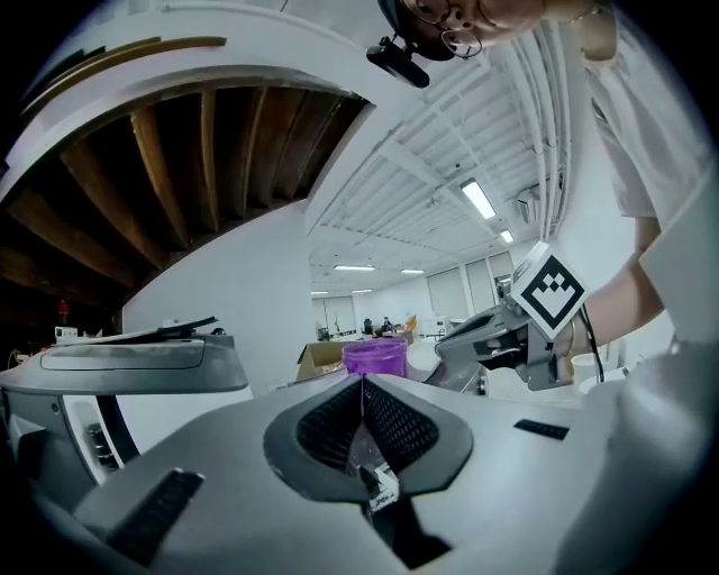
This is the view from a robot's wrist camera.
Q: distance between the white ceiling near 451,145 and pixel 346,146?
3.7 ft.
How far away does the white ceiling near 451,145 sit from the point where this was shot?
4.4 ft.
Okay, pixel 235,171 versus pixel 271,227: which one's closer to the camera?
Pixel 235,171.
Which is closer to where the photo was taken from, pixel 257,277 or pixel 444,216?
Pixel 257,277.
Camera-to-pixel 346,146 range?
3.6 ft.
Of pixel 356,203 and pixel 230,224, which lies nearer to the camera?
Pixel 230,224.
